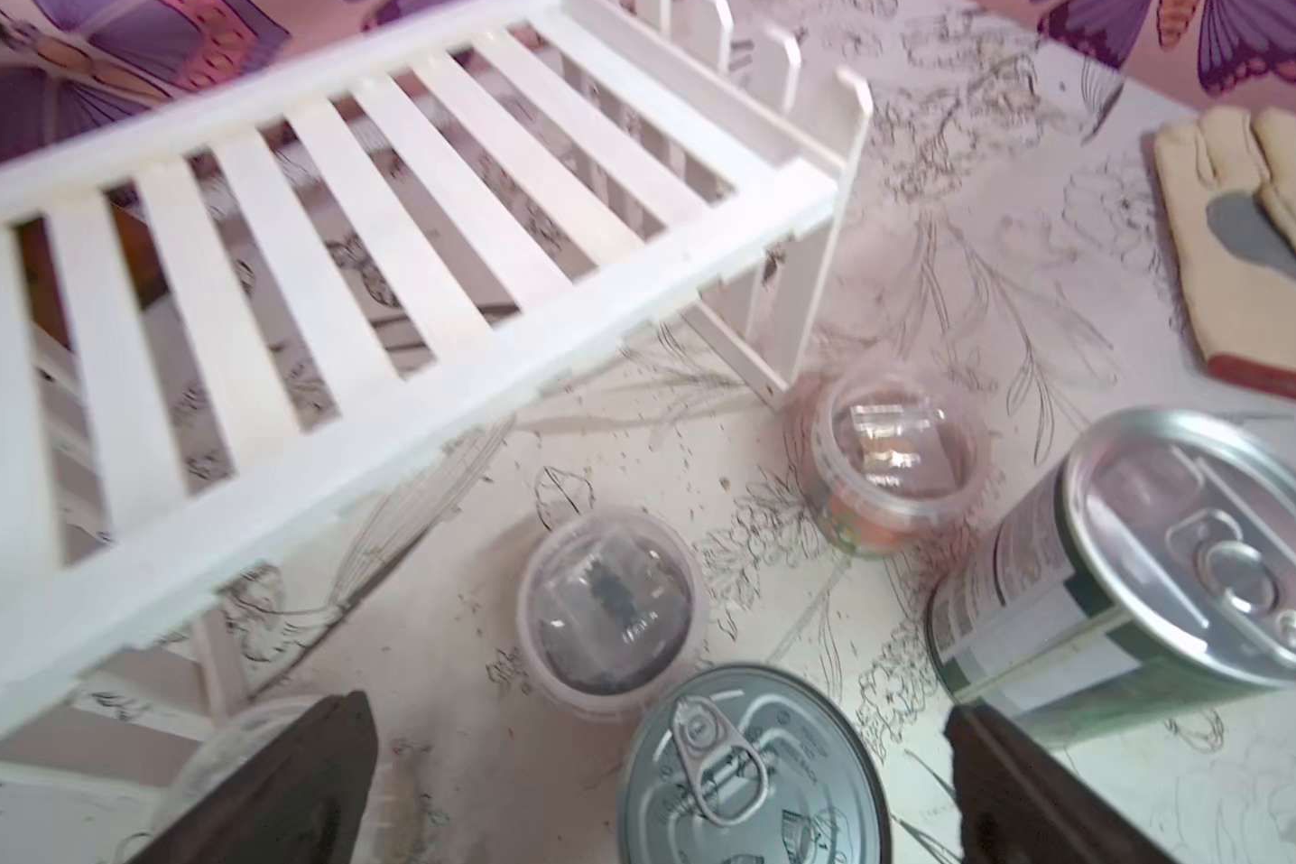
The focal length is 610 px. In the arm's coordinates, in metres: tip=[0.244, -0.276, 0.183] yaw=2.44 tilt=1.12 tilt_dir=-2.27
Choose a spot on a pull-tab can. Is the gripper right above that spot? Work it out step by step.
Pull-tab can: at (751, 807)
Going straight down, the gripper lands at: (666, 798)
Error right in the picture ~ 0.023 m
Error up in the picture ~ -0.002 m
Picture right, in the arm's axes = (cos(yaw), sin(yaw)) = (cos(2.44), sin(2.44)) = (-0.764, 0.645)
Picture up, in the arm's axes = (-sin(yaw), cos(yaw)) = (-0.645, -0.764)
Move = error right * picture right + error up * picture up = 0.023 * (-0.764, 0.645) + (-0.002) * (-0.645, -0.764) = (-0.016, 0.016) m
New position = tip + move = (0.244, -0.276) + (-0.016, 0.016) = (0.228, -0.260) m
Length of the move = sqrt((-0.016)**2 + 0.016**2) = 0.023 m
Lined up (within 0.02 m)? 0.023 >= 0.02, so no
